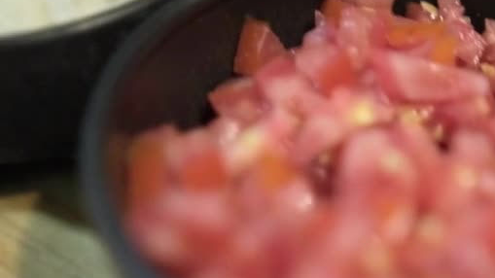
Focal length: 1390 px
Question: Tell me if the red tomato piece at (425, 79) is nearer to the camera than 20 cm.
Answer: No

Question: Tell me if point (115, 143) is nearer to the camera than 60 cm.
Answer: Yes

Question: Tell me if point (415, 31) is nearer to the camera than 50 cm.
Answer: Yes

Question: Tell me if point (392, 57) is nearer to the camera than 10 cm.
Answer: No

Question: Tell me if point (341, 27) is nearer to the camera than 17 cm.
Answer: No

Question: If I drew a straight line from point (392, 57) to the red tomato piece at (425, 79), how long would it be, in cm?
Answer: 0.9 cm

